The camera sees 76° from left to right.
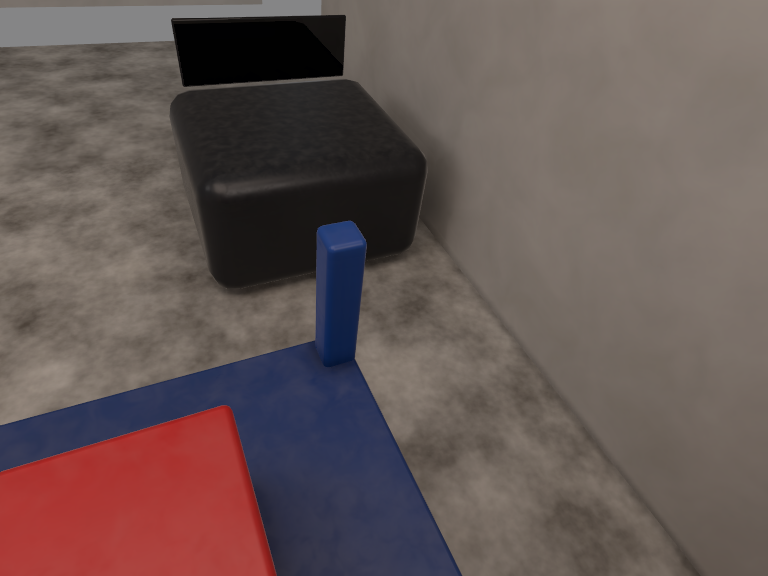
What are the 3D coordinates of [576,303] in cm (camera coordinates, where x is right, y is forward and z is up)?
(76.8, 197.6, -6.2)

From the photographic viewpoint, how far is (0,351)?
206.1cm

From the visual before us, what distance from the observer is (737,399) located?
1457 millimetres

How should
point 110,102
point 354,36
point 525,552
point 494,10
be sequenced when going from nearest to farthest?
point 525,552 < point 494,10 < point 354,36 < point 110,102

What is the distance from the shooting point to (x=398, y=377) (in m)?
2.180

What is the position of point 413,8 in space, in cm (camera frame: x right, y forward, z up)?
(15.4, 258.5, 145.9)

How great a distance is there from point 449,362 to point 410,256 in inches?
29.14

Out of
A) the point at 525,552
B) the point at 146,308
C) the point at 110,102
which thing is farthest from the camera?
the point at 110,102

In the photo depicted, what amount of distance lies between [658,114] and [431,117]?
1.366 metres

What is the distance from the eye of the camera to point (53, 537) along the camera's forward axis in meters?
0.452

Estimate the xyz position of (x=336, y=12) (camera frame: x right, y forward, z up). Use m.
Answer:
(-0.337, 3.511, 1.953)

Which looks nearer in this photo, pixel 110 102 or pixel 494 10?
pixel 494 10

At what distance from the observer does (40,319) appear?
2199mm

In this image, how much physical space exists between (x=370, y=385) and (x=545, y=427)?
2.480 feet

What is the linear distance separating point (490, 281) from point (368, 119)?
1021 millimetres

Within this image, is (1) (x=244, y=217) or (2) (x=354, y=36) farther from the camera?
(2) (x=354, y=36)

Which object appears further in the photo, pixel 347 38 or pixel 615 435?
pixel 347 38

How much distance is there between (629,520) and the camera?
183.1 cm

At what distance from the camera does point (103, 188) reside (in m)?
2.923

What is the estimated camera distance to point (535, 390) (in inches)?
86.92

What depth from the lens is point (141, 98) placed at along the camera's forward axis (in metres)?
3.768

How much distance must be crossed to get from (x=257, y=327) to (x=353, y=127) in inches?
42.03

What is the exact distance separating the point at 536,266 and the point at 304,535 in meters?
1.724
